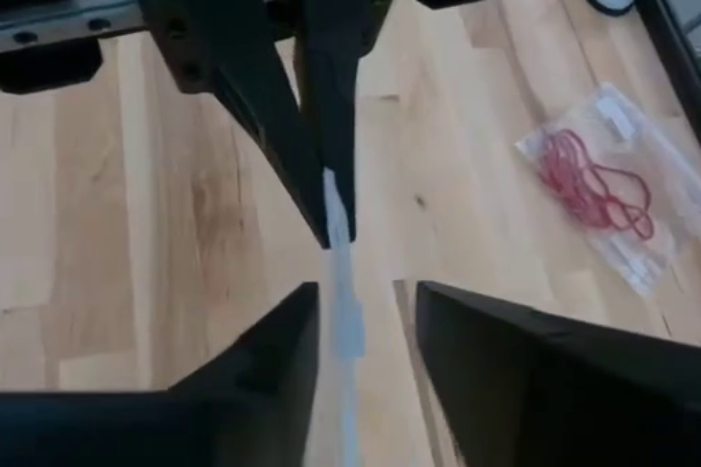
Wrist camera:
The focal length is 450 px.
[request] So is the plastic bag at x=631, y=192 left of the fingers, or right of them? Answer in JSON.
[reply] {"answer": "right"}
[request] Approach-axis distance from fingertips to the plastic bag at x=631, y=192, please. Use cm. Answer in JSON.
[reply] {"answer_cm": 29}
